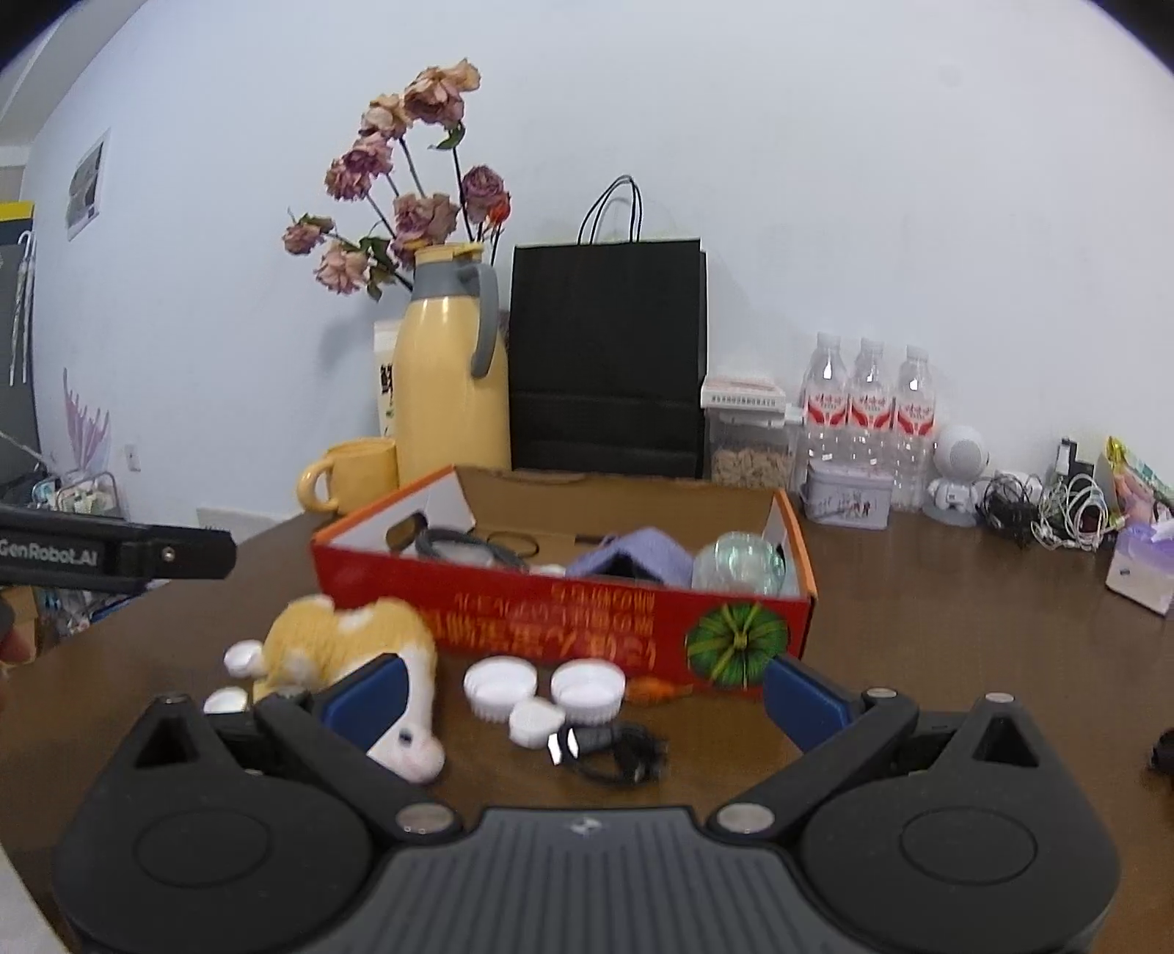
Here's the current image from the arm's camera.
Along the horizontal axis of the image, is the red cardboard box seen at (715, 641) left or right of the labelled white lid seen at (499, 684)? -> Right.
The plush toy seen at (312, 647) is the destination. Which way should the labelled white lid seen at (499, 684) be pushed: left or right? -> Left.
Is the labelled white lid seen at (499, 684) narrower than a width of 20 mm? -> No.
